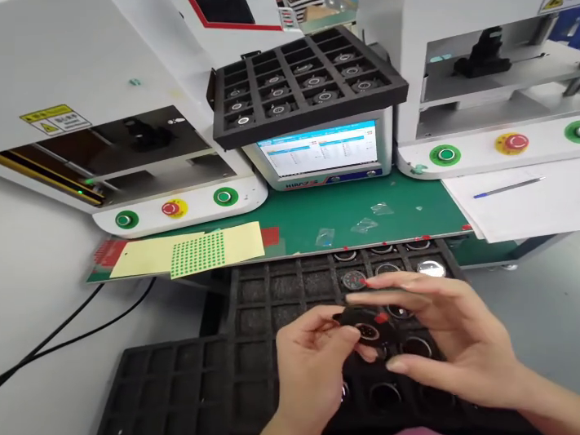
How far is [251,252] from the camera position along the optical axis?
0.556m

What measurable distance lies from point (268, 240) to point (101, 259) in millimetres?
434

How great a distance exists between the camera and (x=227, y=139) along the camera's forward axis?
1.337 ft

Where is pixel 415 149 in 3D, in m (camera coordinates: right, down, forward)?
(0.260, -0.185, 0.502)

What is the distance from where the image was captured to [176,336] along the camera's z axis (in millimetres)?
938

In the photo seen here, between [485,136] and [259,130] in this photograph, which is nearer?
[259,130]

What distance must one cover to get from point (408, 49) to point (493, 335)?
42.7 centimetres

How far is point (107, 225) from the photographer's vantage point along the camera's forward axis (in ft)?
2.189

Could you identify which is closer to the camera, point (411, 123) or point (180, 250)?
point (411, 123)

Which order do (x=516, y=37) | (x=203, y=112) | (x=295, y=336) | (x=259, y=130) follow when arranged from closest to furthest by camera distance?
1. (x=295, y=336)
2. (x=259, y=130)
3. (x=203, y=112)
4. (x=516, y=37)

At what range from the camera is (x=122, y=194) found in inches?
26.46

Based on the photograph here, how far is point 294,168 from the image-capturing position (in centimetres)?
53.8

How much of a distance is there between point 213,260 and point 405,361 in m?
0.467

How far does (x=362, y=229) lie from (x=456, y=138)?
30.9 cm

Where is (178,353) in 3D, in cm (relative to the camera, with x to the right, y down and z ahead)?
(-25.6, 41.6, 68.7)

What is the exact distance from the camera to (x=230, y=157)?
0.521 meters

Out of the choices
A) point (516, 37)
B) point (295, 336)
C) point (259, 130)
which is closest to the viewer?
point (295, 336)

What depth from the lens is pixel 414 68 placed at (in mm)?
330

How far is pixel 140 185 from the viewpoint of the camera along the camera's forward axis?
0.690 metres

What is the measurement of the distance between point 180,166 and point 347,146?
42.2 centimetres

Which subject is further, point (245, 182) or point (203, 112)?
point (245, 182)

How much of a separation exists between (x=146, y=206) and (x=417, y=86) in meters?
0.641

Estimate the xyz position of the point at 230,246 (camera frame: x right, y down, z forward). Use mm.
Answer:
(-125, 78, 584)
